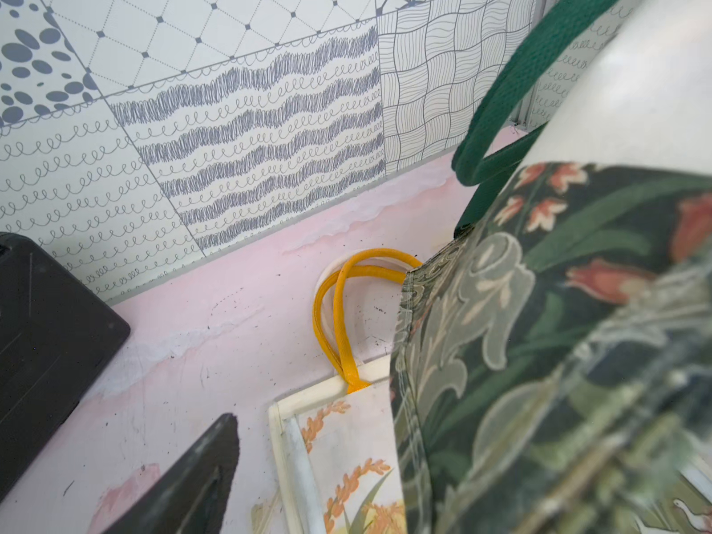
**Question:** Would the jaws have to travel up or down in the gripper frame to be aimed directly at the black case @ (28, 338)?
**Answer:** down

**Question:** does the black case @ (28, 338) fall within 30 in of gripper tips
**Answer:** yes

